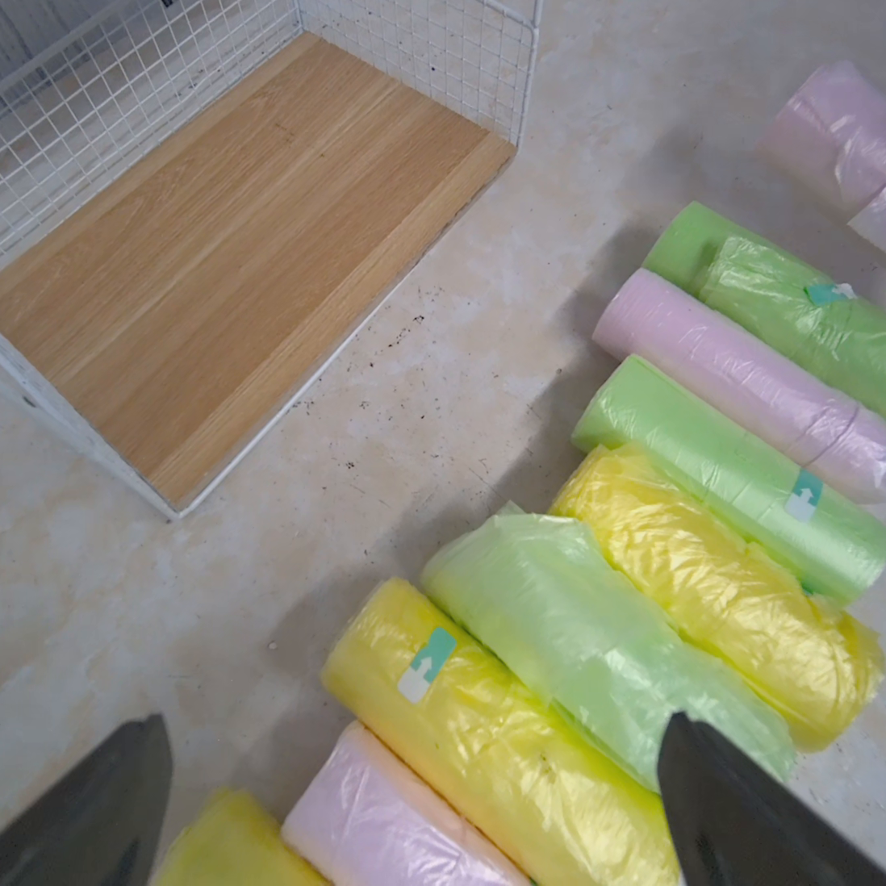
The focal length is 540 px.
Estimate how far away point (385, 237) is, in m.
0.323
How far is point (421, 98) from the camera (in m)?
0.364
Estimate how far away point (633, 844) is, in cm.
17.9
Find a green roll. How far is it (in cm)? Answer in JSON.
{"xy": [769, 497], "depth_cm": 22.4}
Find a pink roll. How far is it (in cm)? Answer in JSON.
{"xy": [807, 420], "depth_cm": 23.9}
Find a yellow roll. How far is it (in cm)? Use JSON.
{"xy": [500, 756], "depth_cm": 18.9}
